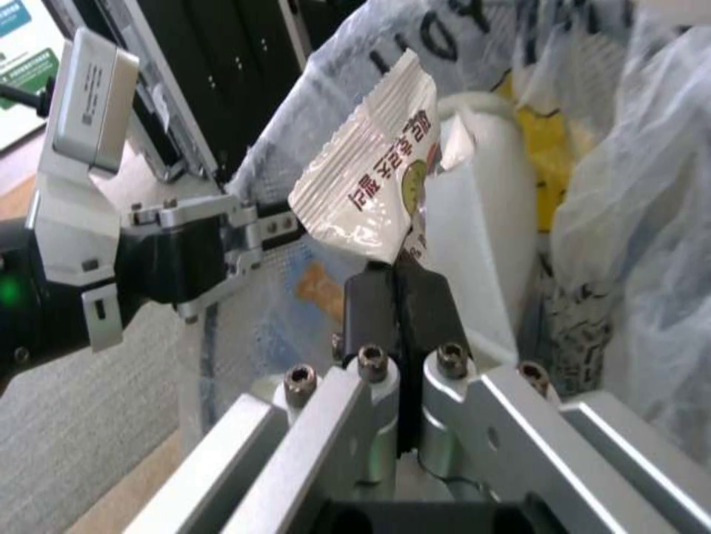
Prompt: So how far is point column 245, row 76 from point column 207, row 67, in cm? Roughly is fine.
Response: about 12 centimeters

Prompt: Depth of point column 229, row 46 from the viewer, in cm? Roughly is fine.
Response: about 114 centimeters

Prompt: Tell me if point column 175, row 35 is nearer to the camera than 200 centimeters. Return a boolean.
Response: true

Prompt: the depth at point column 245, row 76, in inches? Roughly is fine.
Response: about 47 inches

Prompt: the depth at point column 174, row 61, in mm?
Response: about 1078 millimeters

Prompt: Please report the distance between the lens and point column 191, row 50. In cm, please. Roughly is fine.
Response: about 109 centimeters

